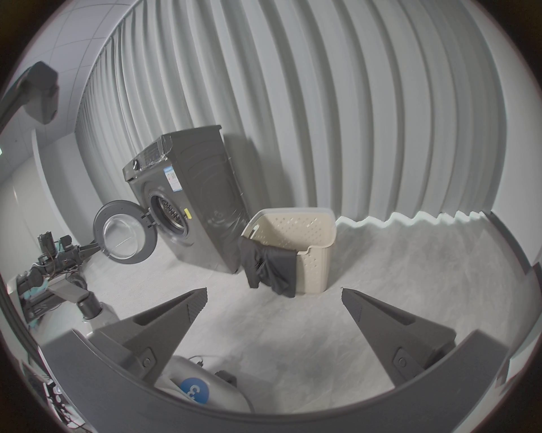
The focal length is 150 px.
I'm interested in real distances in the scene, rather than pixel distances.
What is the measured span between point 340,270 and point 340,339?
1.185ft

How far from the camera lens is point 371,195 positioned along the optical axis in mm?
895

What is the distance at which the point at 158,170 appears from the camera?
540 millimetres

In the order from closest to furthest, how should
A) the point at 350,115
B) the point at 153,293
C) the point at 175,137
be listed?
the point at 175,137, the point at 350,115, the point at 153,293

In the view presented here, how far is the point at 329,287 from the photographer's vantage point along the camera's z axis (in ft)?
2.195

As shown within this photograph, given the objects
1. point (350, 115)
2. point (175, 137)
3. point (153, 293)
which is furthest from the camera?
point (153, 293)

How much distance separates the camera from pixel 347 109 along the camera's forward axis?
64.6 cm

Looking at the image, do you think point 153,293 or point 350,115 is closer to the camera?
point 350,115

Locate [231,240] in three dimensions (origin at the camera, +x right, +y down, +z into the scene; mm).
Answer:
(-239, 150, 858)

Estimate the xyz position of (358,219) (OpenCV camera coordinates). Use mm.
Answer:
(638, 25, 974)

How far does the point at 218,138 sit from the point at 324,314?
105.6 cm

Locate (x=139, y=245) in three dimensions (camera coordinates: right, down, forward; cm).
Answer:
(-90.9, 20.3, 78.5)

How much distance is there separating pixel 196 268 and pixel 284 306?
2.365 ft

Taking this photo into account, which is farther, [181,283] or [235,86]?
[181,283]

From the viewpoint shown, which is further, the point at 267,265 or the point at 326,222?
the point at 326,222

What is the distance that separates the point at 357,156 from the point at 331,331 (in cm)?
91.6

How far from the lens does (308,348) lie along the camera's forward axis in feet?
1.498

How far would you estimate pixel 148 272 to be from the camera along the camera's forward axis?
41.38 inches

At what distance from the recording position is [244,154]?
3.242 feet

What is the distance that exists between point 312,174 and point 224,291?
92.2 cm

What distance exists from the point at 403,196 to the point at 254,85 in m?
1.212

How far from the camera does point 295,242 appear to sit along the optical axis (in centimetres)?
81.8

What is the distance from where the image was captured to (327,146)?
0.770 m
